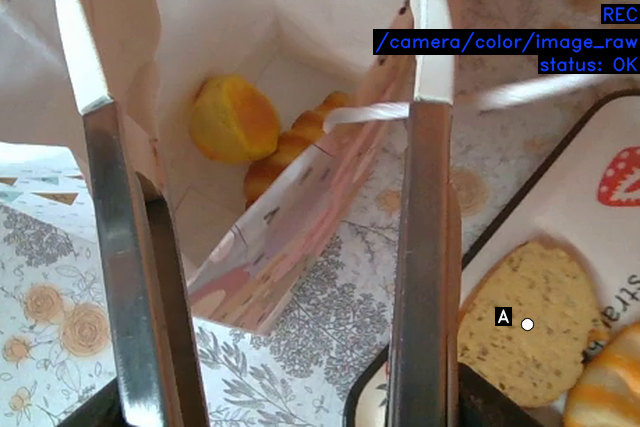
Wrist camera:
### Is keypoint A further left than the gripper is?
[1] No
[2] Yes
[1]

